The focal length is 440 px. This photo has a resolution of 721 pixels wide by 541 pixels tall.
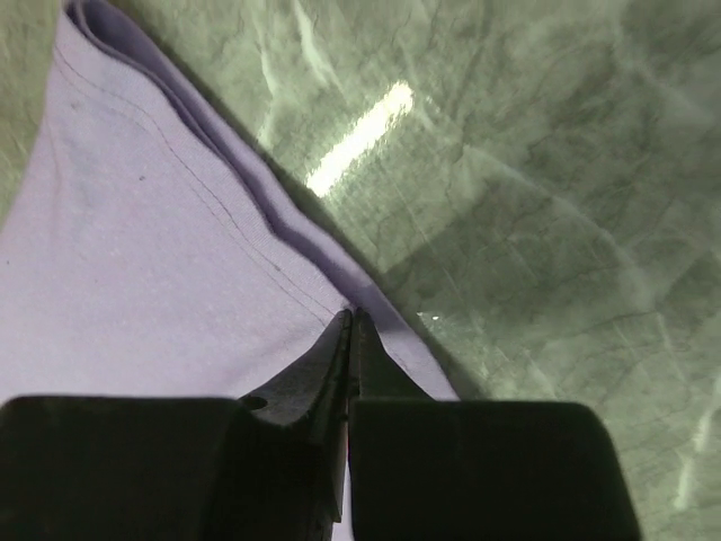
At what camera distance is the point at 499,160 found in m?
0.113

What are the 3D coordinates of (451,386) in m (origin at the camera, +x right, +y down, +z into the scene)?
(0.029, 0.042, 0.157)

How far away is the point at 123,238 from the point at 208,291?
4.2 centimetres

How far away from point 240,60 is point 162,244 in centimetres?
7.9

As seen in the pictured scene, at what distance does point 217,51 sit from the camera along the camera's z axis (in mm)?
127

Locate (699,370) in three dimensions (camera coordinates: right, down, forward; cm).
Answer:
(9.1, 2.8, 12.1)

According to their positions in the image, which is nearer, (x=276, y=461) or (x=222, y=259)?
(x=276, y=461)

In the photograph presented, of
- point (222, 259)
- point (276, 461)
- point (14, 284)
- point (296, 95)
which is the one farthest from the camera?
point (14, 284)

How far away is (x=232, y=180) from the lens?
5.54 inches

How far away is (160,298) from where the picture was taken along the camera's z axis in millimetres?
186

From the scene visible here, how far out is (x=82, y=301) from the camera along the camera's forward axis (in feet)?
0.696

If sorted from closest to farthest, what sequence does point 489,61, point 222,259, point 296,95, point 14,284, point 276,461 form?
1. point 276,461
2. point 489,61
3. point 296,95
4. point 222,259
5. point 14,284

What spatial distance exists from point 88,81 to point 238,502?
0.153 m

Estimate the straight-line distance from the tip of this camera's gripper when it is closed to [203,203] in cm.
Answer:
6.5

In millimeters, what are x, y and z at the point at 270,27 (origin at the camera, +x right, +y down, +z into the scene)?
(-26, -64, 118)

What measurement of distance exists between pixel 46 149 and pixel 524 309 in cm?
18.3

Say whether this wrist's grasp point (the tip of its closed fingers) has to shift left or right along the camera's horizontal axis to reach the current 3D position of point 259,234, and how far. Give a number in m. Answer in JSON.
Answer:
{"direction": "left", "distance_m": 0.031}

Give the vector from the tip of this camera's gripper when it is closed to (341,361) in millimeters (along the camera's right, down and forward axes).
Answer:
(-1, 3, -47)

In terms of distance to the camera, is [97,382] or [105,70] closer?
[105,70]

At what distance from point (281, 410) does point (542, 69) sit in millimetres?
91

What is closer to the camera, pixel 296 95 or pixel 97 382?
pixel 296 95

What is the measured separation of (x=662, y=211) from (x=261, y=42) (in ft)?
0.368

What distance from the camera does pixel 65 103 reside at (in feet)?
0.487

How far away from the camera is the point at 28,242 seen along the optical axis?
20.5 centimetres

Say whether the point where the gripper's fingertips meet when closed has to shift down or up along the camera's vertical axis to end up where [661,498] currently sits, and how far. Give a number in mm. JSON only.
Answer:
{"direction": "down", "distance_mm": 59}

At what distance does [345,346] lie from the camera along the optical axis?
0.113 m

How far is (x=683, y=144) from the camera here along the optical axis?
9.7 centimetres
